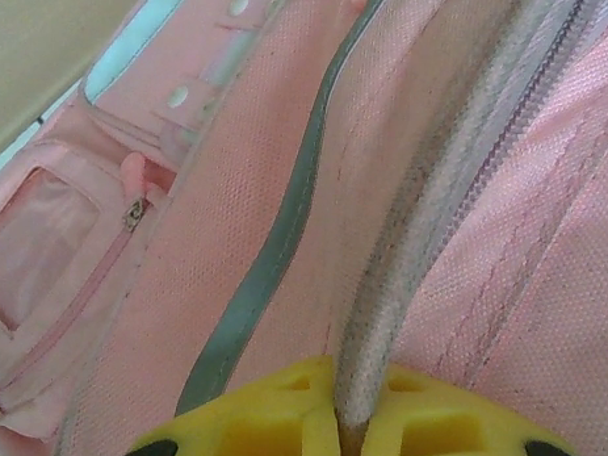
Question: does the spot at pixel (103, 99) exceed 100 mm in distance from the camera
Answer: Yes.

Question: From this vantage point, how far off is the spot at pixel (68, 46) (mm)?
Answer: 403 mm.

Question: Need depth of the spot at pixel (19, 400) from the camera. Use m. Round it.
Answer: 0.24 m.

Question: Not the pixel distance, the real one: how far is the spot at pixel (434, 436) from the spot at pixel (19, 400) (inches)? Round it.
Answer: 9 in.

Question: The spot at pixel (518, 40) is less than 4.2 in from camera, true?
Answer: Yes.

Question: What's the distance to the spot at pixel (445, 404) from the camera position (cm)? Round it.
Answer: 7 cm.

